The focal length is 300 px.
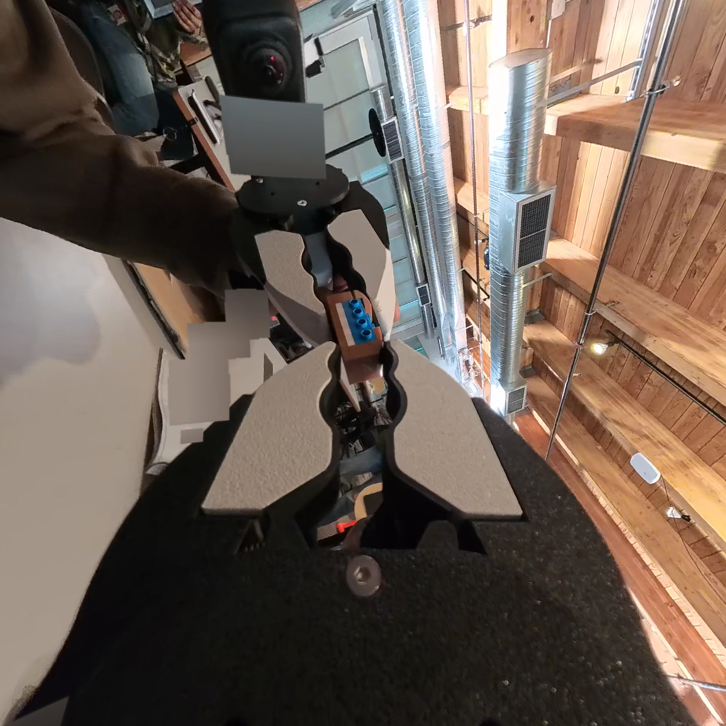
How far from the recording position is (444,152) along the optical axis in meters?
4.237

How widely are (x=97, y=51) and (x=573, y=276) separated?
139.93 inches

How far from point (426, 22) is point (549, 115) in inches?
84.55

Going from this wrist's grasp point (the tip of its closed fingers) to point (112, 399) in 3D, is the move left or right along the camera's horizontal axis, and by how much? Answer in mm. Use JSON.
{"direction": "left", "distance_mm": 288}

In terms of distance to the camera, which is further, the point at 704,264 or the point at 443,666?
the point at 704,264

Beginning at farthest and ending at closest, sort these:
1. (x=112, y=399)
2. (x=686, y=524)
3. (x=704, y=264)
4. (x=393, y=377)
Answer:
1. (x=686, y=524)
2. (x=704, y=264)
3. (x=112, y=399)
4. (x=393, y=377)

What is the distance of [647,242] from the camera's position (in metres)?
2.445

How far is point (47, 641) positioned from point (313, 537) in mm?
214

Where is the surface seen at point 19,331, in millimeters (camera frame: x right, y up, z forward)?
(-320, 29, 284)

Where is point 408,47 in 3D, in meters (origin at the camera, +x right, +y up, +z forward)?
(0.595, 4.120, 3.977)

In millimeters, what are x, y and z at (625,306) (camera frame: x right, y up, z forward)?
(2186, 470, 2532)

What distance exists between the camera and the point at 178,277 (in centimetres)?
26.1

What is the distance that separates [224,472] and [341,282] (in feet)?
0.554

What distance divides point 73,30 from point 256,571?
2.098ft

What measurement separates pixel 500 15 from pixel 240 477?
359.1cm

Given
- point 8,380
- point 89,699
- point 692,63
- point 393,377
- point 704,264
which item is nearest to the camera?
point 89,699

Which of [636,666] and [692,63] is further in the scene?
[692,63]

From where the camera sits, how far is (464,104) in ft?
11.908

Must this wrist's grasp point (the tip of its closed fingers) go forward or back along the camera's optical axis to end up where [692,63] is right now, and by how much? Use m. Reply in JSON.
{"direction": "forward", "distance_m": 1.634}

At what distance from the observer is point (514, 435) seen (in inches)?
3.24

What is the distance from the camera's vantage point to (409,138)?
185.62 inches

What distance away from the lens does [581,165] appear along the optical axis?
9.033ft

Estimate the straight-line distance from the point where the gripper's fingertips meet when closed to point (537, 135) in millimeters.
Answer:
2952

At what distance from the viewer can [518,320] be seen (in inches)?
138.67

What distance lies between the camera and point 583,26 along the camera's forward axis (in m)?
2.297

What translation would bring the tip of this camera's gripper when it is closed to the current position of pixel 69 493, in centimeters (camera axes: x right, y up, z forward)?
(-26.4, -12.5, 12.9)

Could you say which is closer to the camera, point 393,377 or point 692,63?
point 393,377
